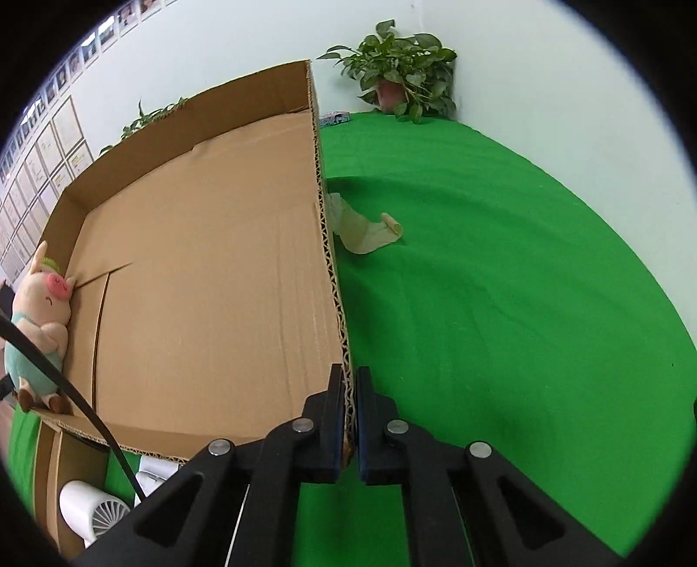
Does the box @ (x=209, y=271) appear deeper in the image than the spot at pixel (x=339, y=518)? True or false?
true

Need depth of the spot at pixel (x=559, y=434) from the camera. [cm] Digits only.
12

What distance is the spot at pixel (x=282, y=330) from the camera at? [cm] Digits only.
15

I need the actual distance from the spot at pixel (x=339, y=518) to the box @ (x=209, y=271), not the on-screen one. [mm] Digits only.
181

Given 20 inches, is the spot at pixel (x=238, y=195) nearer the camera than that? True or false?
true

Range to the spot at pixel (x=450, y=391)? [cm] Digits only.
16

